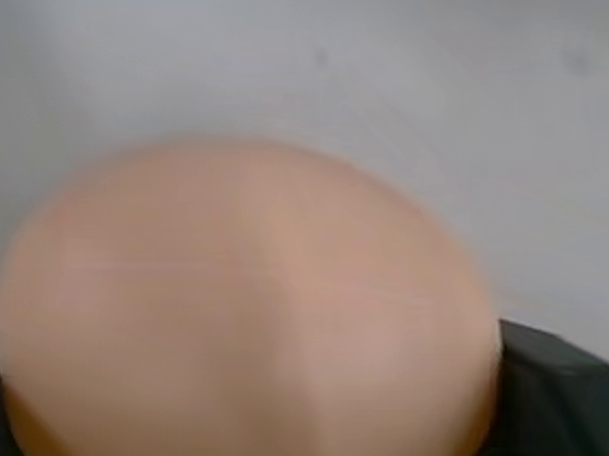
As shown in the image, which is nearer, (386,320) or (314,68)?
(386,320)

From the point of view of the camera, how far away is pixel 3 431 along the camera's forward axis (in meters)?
0.07

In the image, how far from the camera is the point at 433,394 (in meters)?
0.08

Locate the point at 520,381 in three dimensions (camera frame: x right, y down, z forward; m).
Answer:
(0.019, 0.014, 0.079)

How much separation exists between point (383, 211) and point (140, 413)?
1.21 inches

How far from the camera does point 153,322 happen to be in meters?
0.07

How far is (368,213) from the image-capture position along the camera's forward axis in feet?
0.27

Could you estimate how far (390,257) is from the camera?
0.08 metres

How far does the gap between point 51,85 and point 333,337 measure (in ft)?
0.25

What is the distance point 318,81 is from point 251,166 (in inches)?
2.09

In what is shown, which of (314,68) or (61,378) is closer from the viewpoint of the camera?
(61,378)

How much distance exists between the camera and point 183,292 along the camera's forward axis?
0.241ft

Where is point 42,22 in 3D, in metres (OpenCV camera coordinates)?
(-0.042, -0.033, 0.136)

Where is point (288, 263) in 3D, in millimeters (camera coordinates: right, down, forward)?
(-2, 3, 76)

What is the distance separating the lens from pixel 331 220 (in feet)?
0.27

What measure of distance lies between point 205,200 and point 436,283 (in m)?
0.02

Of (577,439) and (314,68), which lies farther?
(314,68)

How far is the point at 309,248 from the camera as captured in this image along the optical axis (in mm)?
77

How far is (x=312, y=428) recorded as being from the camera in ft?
0.24
